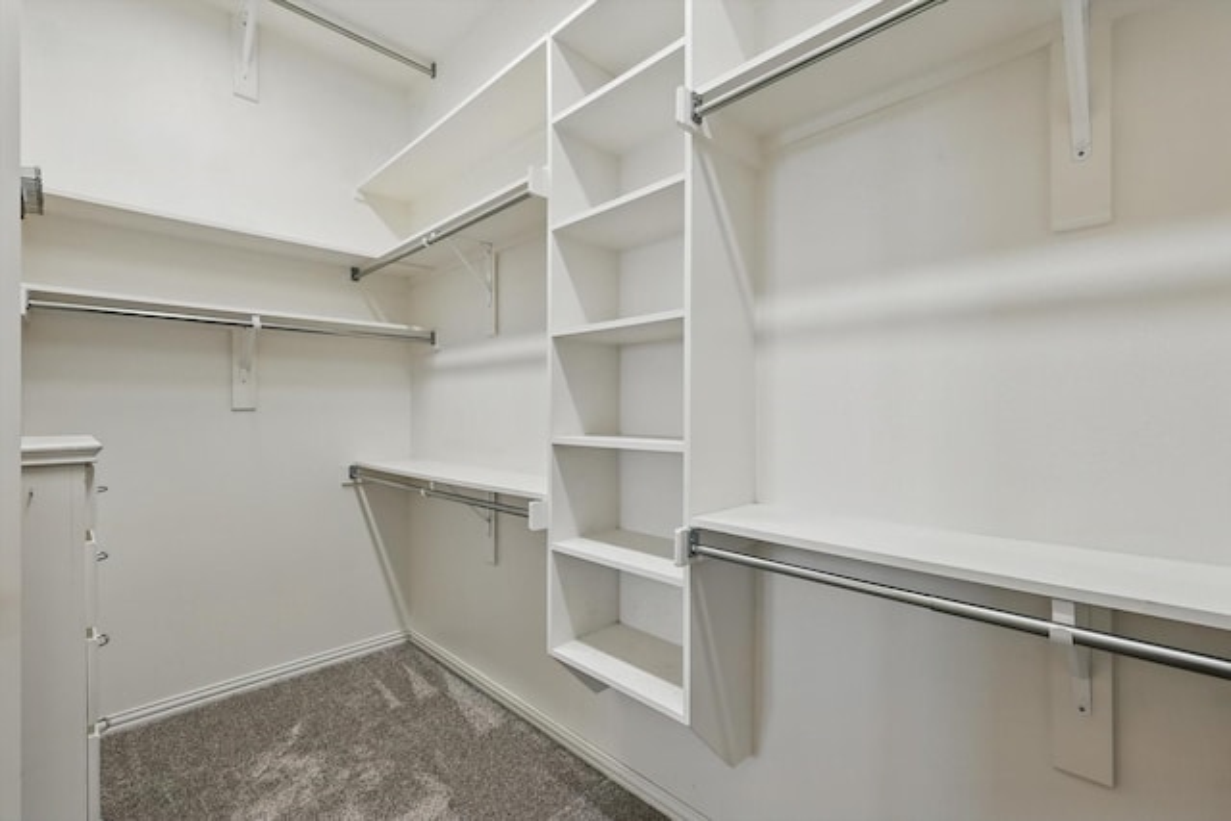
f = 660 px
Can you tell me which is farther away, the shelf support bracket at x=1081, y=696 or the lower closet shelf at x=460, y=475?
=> lower closet shelf
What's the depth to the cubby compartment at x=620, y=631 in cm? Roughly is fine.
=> 154
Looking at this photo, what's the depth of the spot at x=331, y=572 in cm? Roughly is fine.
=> 228
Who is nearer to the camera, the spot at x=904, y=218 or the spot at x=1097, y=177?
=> spot at x=1097, y=177
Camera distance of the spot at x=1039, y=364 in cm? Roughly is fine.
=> 105
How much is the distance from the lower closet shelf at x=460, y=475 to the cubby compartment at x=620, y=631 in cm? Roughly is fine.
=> 64
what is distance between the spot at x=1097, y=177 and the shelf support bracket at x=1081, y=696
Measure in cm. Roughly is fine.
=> 79
